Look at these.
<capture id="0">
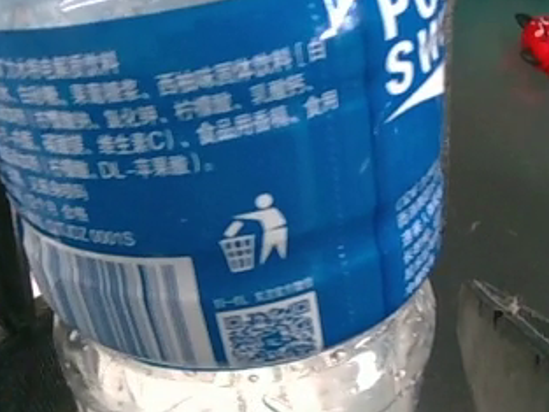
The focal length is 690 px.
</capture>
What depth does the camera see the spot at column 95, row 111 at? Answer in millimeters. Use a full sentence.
In camera coordinates, the spot at column 95, row 111 has a depth of 70 mm.
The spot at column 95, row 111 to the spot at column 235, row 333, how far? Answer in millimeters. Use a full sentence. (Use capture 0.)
The spot at column 95, row 111 and the spot at column 235, row 333 are 31 mm apart.
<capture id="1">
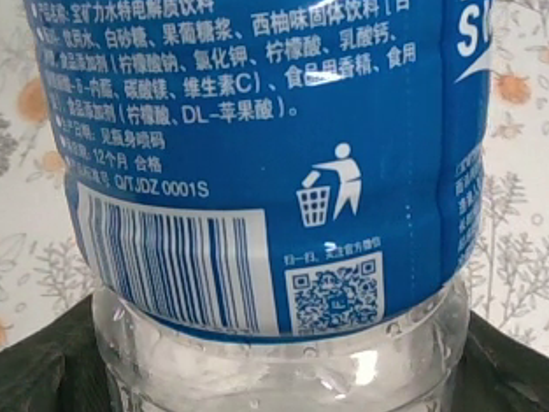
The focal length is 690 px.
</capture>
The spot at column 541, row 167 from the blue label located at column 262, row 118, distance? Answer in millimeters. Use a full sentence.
The real-world distance between the spot at column 541, row 167 and the blue label located at column 262, row 118 is approximately 367 mm.
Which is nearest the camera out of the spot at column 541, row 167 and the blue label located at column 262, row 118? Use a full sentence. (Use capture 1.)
In the comparison between the spot at column 541, row 167 and the blue label located at column 262, row 118, the closer to the camera is the blue label located at column 262, row 118.
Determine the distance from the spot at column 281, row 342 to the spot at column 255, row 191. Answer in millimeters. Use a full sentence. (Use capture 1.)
Taking depth into account, the spot at column 281, row 342 and the spot at column 255, row 191 are 20 mm apart.
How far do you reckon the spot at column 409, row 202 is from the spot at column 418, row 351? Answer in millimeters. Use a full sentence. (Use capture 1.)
A straight line from the spot at column 409, row 202 to the spot at column 418, row 351 would be 24 mm long.
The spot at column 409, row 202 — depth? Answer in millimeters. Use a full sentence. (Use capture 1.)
The spot at column 409, row 202 sits 80 mm from the camera.
